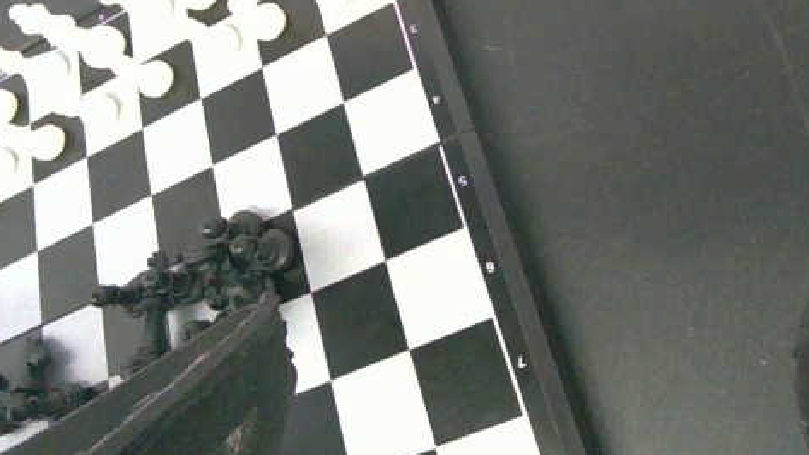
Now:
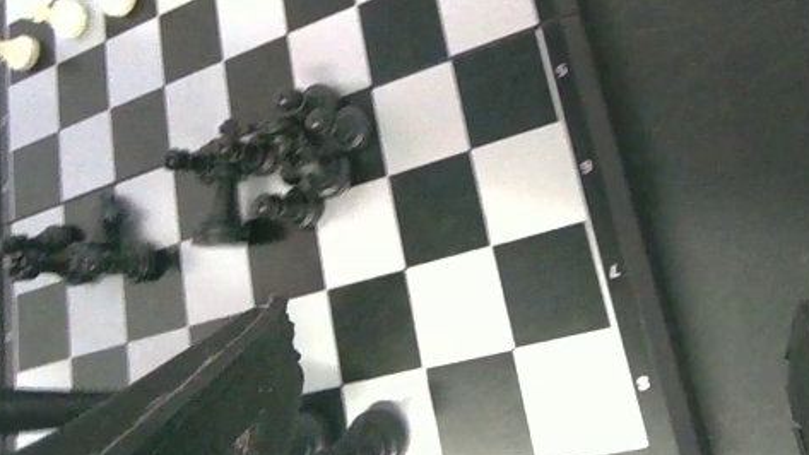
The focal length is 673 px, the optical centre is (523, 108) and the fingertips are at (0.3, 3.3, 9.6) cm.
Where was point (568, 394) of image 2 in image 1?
out of view
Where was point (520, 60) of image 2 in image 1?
[426, 175]
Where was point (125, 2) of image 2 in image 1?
[54, 146]
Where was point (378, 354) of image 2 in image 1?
out of view
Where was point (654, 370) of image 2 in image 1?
[562, 452]
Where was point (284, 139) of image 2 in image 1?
[210, 266]
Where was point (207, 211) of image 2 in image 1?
[136, 344]
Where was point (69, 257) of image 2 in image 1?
out of view
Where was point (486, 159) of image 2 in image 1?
[400, 269]
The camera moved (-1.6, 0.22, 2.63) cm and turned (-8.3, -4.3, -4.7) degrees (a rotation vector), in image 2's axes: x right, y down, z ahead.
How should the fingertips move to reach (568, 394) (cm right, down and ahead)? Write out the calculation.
Same point in image 1: out of view, so can't triangulate
Depth by eye: about 19.4 cm
Right of the camera = (x - centre x) * depth / focal length = (568 - 523) * 19.4 / 673 = 1.3 cm
Down from the camera = (y - centre y) * depth / focal length = (394 - 108) * 19.4 / 673 = 8.2 cm
Offset = (right, down, depth) - fingertips = (1.3, 8.2, 19.4) - (0.3, 3.3, 9.6) = (1.0, 4.9, 9.8) cm
Would the fingertips close on that exact spot? no
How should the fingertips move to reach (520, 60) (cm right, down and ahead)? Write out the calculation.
Same point in image 1: (426, 175)
Lens distortion: small
Corrected for the turn = (426, 175) rotated by (8.3, 4.3, 4.7) degrees = (476, 71)
Disparity in x = 476 - 520 = -44 px
Pixels from centre = 476 - 523 = -47 px
Depth = (focal length * move right - pixels from centre * move ahead) / disparity = (673 * (-1.6) - (-47) * 2.63) / (-44) = (-1076.8 - (-123.61)) / (-44) = -953.19 / (-44) = 21.7 cm
Right of the camera = (x - centre x) * depth / focal length = (520 - 523) * 21.7 / 673 = -0.1 cm
Down from the camera = (y - centre y) * depth / focal length = (60 - 108) * 21.7 / 673 = -1.5 cm
Offset = (right, down, depth) - fingertips = (-0.1, -1.5, 21.7) - (0.3, 3.3, 9.6) = (-0.4, -4.8, 12.1) cm
Would the fingertips close on that exact spot? no
